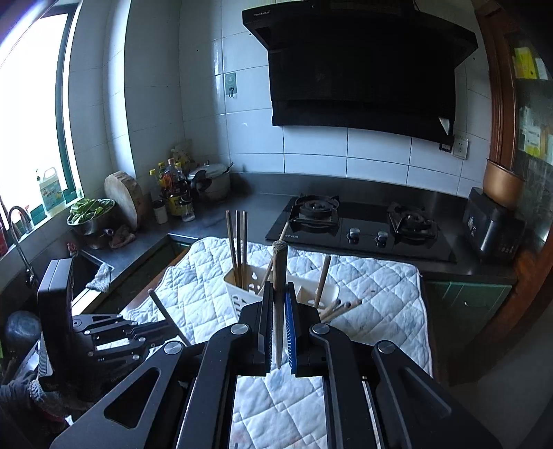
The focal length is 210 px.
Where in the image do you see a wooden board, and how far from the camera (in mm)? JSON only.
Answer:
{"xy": [124, 197], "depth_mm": 770}

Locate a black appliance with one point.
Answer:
(491, 225)

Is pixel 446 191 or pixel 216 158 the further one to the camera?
pixel 216 158

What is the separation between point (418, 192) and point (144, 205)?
4.372ft

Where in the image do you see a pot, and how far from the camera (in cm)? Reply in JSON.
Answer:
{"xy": [214, 179], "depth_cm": 103.9}

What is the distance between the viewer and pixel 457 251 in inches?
24.38

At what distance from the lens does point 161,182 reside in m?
0.972

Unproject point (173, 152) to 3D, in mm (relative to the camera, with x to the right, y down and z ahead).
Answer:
(-601, -484, 1081)

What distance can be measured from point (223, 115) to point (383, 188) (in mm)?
957

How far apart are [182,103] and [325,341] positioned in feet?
4.794

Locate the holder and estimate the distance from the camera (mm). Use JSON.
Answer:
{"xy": [249, 294], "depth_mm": 334}

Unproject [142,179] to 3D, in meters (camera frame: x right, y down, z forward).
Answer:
(-0.703, -0.293, 0.940)

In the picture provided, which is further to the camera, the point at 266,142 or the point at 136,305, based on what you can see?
the point at 266,142

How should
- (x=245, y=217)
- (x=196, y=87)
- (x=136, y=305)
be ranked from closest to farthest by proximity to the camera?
(x=245, y=217) → (x=136, y=305) → (x=196, y=87)

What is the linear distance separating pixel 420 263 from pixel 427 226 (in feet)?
0.735

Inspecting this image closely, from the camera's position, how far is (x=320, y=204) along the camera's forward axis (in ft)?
2.989

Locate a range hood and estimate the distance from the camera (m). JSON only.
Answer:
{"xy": [359, 69], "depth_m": 0.653}

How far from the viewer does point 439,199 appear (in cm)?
86.8

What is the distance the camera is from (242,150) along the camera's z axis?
113.3 centimetres

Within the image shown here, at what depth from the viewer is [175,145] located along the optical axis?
3.684 feet

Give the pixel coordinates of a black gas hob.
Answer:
(359, 225)

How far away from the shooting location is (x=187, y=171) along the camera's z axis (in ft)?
3.620

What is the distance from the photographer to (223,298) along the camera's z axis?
505mm
